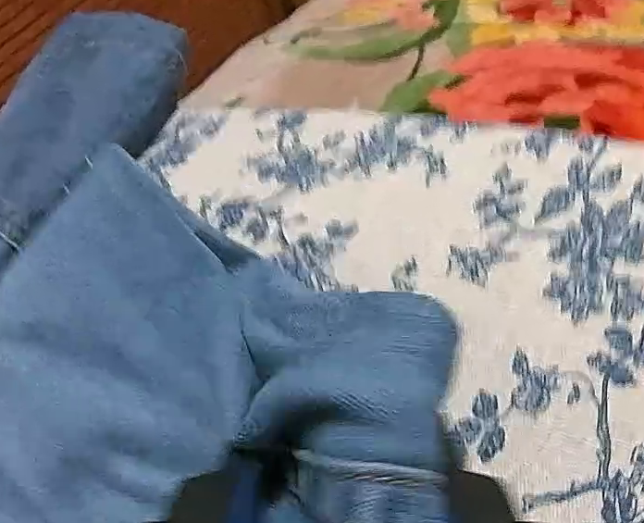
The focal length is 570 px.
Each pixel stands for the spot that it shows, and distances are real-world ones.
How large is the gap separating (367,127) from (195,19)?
942 mm

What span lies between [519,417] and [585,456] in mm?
17

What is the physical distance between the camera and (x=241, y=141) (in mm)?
230

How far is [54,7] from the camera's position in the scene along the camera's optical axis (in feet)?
2.539

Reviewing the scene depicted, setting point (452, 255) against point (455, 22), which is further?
point (455, 22)

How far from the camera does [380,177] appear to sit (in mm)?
182

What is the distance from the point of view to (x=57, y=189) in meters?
0.255

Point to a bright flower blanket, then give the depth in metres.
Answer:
(601, 71), 0.630 metres

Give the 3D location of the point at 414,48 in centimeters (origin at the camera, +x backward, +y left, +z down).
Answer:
(-78.6, -13.2, -30.7)

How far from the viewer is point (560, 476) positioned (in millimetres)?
102

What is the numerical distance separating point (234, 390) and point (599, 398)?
0.086 metres

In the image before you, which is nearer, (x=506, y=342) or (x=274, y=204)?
(x=506, y=342)

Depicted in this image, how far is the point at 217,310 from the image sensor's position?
0.512ft

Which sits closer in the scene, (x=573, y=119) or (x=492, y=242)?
(x=492, y=242)

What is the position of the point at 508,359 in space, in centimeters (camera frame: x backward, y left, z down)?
(-12.3, -4.2, 2.2)

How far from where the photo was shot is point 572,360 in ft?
0.384

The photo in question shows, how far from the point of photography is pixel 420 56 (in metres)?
0.766
